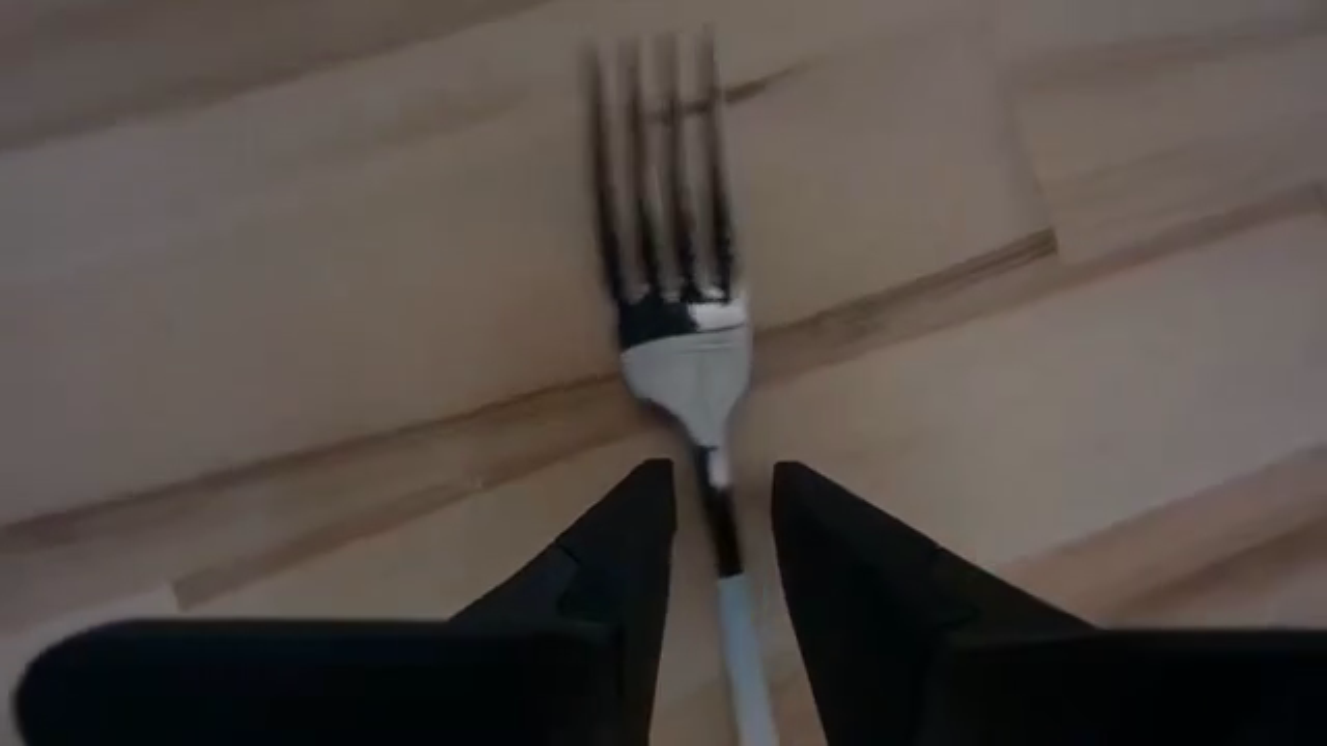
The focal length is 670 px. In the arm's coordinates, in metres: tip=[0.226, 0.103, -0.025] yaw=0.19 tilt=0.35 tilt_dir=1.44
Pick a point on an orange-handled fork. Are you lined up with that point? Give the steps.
Orange-handled fork: at (685, 355)
Going straight down, the gripper lands at: (730, 496)
Offset right in the picture ~ -0.008 m
Offset up in the picture ~ 0.023 m
Picture right, in the arm's axes = (cos(yaw), sin(yaw)) = (cos(0.19), sin(0.19)) = (0.982, 0.189)
Picture up, in the arm's axes = (-sin(yaw), cos(yaw)) = (-0.189, 0.982)
Move = offset right * picture right + offset up * picture up = -0.008 * (0.982, 0.189) + 0.023 * (-0.189, 0.982) = (-0.012, 0.021) m
Goal = tip + move = (0.226, 0.103) + (-0.012, 0.021) = (0.214, 0.124) m
Distance to move = sqrt((-0.012)**2 + 0.021**2) = 0.024 m
Lined up (within 0.02 m)? 0.024 >= 0.02, so no
